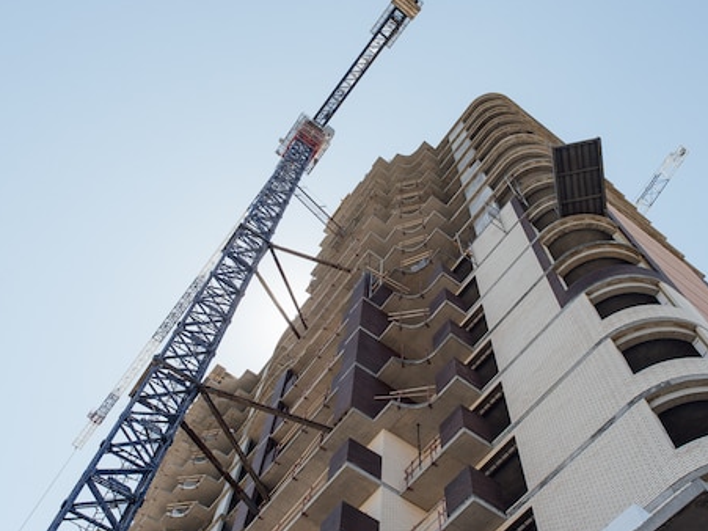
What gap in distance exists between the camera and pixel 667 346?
2061 centimetres

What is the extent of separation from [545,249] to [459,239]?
1145 cm

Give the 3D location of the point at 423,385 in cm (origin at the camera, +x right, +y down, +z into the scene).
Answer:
(291, 505, 3001)

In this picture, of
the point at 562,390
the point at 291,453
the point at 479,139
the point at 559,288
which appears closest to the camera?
the point at 562,390

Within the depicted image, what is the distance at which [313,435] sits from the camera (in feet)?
98.1

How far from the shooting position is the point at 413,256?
3993 centimetres

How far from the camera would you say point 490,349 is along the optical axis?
27.5 meters

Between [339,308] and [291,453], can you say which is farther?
[339,308]

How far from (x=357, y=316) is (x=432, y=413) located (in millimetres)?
9141

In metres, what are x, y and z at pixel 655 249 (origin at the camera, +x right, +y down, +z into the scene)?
(15.81, -0.87, 36.96)

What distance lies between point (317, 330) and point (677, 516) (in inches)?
1379

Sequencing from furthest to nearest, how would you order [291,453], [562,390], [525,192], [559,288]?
[525,192] > [291,453] > [559,288] > [562,390]

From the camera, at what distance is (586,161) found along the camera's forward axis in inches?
1085

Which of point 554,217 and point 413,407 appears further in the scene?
point 554,217

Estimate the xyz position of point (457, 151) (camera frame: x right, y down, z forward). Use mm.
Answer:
(7987, -8762, 54942)

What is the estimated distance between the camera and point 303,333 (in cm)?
4604

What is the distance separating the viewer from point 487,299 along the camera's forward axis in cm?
3070

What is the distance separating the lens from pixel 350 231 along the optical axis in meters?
57.9

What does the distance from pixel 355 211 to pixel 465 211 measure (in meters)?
17.9

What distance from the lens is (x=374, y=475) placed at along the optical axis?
2351cm

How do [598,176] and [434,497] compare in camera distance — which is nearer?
[434,497]

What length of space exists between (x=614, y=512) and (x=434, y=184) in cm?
3822

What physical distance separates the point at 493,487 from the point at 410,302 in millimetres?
15805
